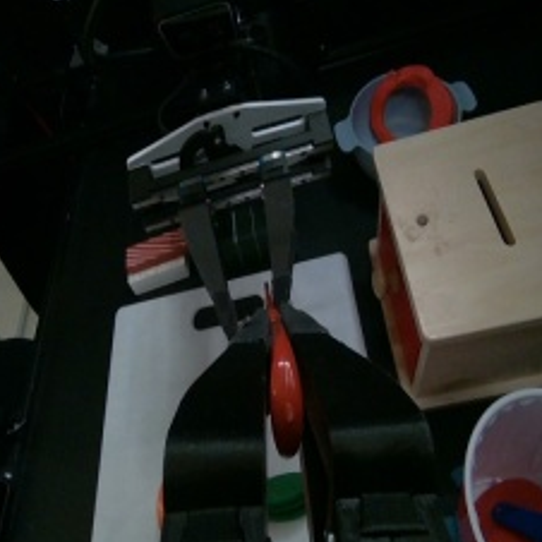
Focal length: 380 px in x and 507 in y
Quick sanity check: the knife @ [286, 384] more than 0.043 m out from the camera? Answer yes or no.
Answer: Yes
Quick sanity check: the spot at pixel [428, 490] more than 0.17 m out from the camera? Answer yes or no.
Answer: No
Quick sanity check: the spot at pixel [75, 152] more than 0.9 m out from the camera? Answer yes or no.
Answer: No
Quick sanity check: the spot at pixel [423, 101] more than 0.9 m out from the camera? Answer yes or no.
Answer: No
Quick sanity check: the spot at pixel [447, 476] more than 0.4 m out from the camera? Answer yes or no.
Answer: No
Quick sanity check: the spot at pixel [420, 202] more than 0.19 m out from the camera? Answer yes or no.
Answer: Yes
